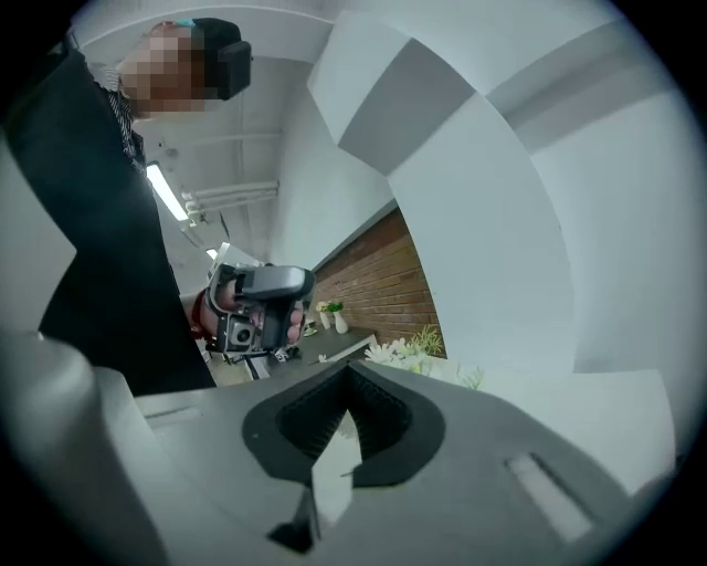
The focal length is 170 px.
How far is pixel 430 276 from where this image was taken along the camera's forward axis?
550 mm

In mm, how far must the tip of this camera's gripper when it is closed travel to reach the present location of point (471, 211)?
488

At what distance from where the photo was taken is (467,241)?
1.320 ft

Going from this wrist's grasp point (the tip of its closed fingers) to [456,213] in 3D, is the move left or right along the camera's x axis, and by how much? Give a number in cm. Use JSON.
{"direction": "right", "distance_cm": 31.3}

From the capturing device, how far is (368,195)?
76.8cm

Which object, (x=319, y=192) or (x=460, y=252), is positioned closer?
(x=460, y=252)

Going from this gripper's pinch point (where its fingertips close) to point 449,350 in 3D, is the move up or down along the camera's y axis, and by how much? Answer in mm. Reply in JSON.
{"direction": "down", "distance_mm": 212}

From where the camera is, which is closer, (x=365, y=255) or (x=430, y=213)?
(x=430, y=213)

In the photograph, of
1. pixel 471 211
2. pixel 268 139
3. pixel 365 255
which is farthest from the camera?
pixel 268 139

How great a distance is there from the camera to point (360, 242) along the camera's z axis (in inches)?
45.34

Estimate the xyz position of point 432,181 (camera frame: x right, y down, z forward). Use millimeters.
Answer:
(254, -303, 433)

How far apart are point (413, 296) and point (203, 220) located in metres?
3.21

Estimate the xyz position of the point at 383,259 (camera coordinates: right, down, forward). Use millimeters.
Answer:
(213, -134, 1007)

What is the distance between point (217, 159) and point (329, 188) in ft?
6.83

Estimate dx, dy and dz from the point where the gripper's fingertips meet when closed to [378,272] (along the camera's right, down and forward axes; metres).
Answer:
(0.199, -0.109, 0.981)

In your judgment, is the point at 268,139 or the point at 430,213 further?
the point at 268,139

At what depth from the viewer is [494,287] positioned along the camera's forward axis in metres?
0.37

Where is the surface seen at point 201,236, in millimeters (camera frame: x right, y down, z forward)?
(-2796, -850, 2475)

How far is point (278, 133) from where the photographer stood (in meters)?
1.54

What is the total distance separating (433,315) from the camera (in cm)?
80.1

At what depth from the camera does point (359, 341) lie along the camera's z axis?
120.7 cm

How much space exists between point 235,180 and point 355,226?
2.60m

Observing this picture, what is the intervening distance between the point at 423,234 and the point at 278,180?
231.1 centimetres

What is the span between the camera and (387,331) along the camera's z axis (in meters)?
1.19

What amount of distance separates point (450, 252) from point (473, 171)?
0.781 ft

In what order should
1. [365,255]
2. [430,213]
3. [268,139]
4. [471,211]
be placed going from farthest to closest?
[268,139]
[365,255]
[430,213]
[471,211]

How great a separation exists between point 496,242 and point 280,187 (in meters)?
2.50
